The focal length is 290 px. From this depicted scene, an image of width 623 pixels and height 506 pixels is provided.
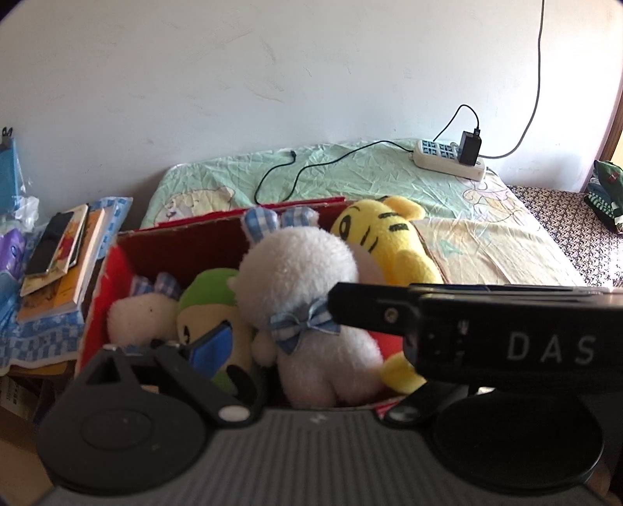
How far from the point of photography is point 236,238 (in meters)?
0.275

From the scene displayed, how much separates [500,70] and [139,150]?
94.0cm

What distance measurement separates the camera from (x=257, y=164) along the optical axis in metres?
0.583

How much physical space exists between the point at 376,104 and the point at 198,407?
2.252 feet

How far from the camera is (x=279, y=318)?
0.538 ft

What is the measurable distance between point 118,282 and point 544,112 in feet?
3.728

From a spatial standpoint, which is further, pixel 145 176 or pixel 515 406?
pixel 145 176

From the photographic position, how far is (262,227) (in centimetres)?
22.7

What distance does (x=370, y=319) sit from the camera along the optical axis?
0.341 feet

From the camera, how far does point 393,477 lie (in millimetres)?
40

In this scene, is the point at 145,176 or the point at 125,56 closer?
the point at 125,56

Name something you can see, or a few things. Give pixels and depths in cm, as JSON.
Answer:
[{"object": "small white plush", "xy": [142, 315], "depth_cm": 19.3}, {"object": "green plush", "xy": [206, 311], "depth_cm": 19.0}]

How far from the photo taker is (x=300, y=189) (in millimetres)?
517

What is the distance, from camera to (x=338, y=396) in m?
0.165

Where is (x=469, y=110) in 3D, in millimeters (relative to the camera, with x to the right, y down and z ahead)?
(401, -402, 637)

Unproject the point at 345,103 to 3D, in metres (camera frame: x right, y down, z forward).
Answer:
(0.053, -0.349, 0.585)

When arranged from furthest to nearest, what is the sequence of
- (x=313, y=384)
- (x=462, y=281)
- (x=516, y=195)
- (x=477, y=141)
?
(x=516, y=195) → (x=477, y=141) → (x=462, y=281) → (x=313, y=384)

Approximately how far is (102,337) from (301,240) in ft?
0.621
